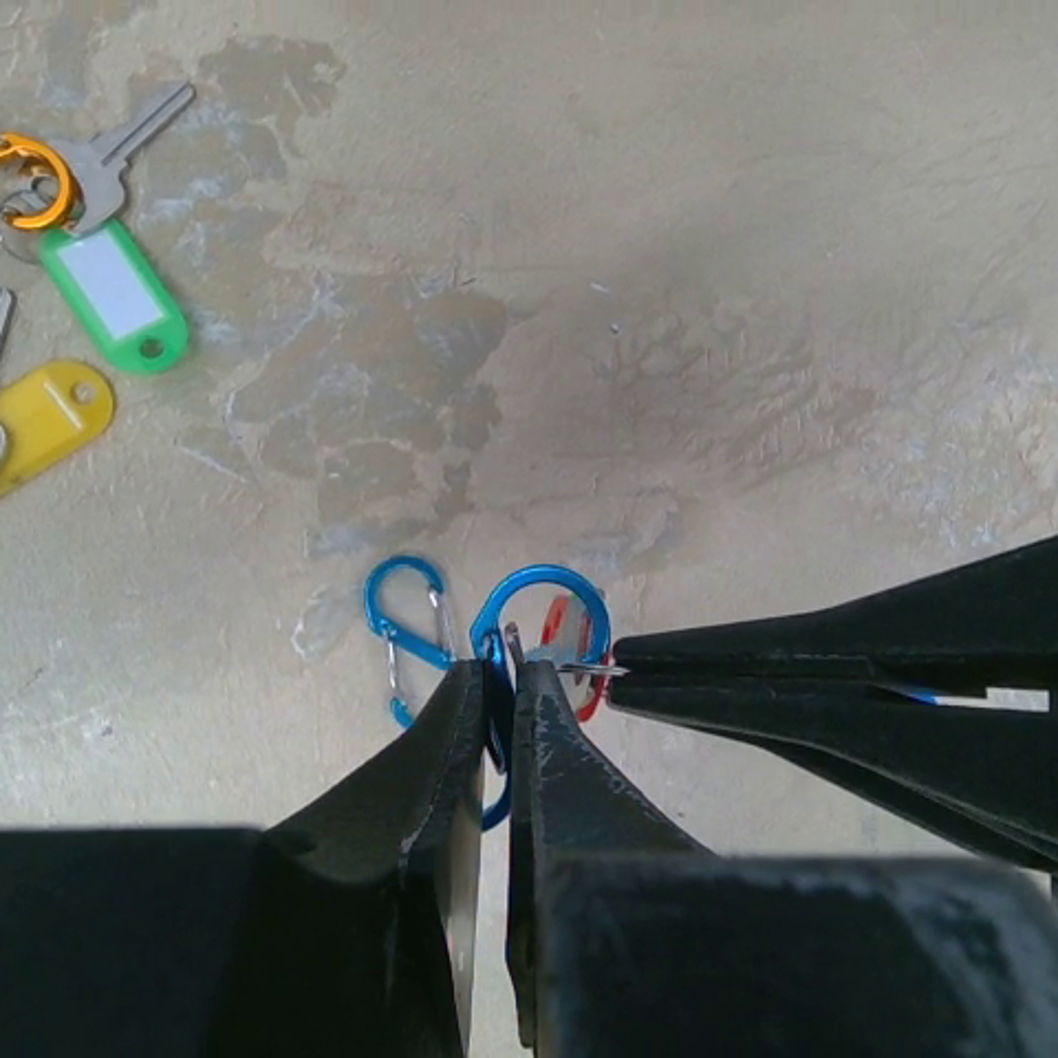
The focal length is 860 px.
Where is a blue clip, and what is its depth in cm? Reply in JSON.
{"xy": [486, 638], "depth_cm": 14.8}
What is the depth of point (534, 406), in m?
0.26
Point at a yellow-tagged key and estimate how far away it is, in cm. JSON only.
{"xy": [60, 406], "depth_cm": 21.8}
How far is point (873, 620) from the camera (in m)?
0.12
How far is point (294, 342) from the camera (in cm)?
23.7
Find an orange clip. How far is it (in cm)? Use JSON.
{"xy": [1, 148], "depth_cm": 21.3}
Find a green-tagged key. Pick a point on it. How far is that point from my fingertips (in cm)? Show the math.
Where the fingertips would meet: at (505, 681), depth ≈ 14.8 cm
Green-tagged key: at (98, 270), depth ≈ 21.9 cm
Ahead = object depth − fingertip depth = 21.9 − 14.8 = 7.1 cm
Right of the fingertips ≈ -10.9 cm
Down from the fingertips ≈ -9.3 cm
Total distance = √(ahead² + right² + down²) = √(7.1² + (-10.9)² + (-9.3)²) = 16.0 cm
